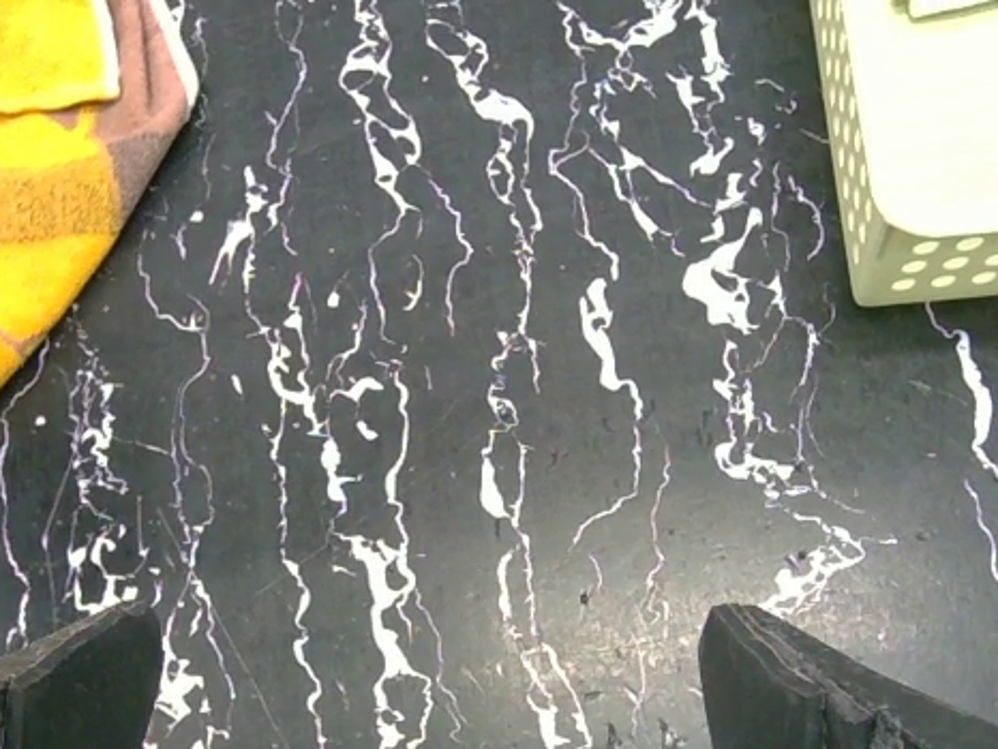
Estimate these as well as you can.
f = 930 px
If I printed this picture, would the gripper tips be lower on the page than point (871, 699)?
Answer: No.
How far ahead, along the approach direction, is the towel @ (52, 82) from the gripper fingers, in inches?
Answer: 15.3 in.
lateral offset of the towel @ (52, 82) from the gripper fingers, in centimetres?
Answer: 20.1 cm to the left.
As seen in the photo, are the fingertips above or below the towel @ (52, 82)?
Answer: Below.
